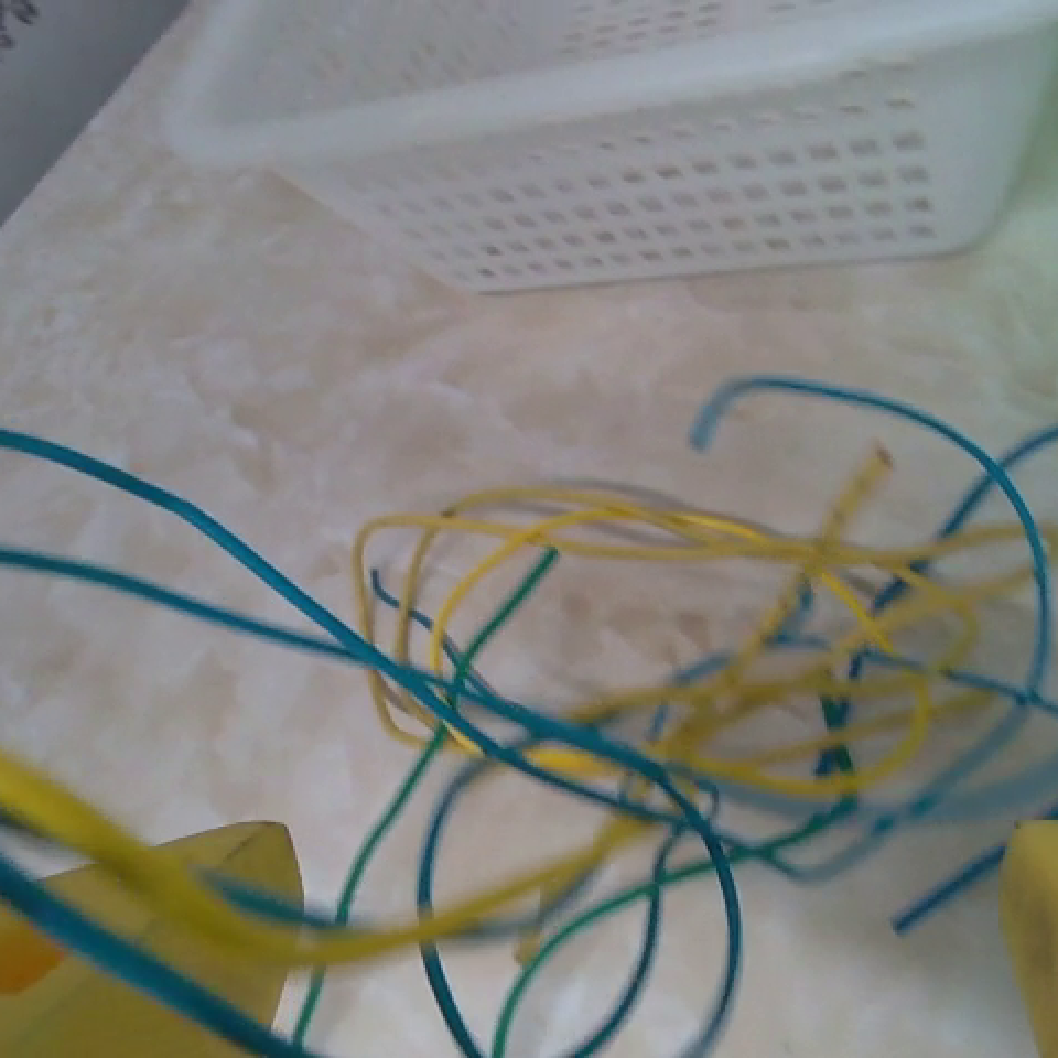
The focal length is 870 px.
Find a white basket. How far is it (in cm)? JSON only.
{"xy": [657, 148], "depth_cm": 21.9}
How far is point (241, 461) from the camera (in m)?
0.33
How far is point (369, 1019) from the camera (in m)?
0.22
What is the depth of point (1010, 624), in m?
0.21
